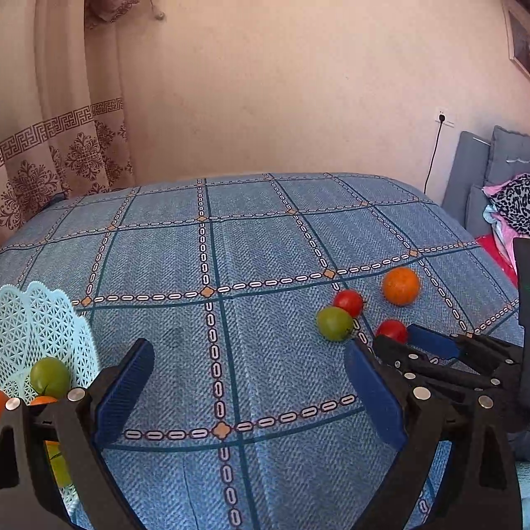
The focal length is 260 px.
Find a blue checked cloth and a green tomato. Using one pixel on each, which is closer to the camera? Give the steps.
Blue checked cloth: pixel (250, 435), depth ≈ 14.6 cm
Green tomato: pixel (333, 321), depth ≈ 19.0 cm
Compare the depths: 14.6 < 19.0
Closer: blue checked cloth
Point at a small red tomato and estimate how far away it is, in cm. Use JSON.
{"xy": [347, 300], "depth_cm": 20.7}
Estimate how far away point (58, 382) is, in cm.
13.5
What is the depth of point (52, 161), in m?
0.415
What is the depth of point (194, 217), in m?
0.334
